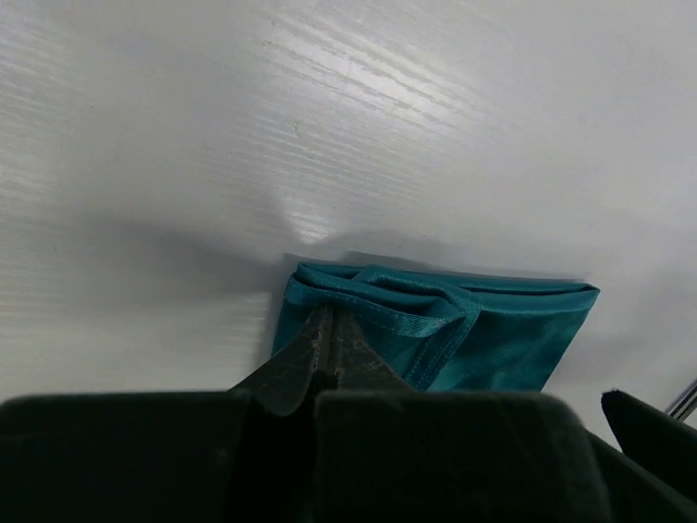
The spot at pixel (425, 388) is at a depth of 19 centimetres.
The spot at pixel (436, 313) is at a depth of 16 centimetres.
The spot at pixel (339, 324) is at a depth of 12 centimetres.
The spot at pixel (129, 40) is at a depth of 10 centimetres.
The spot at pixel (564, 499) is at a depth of 3 centimetres.
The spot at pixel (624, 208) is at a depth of 21 centimetres.
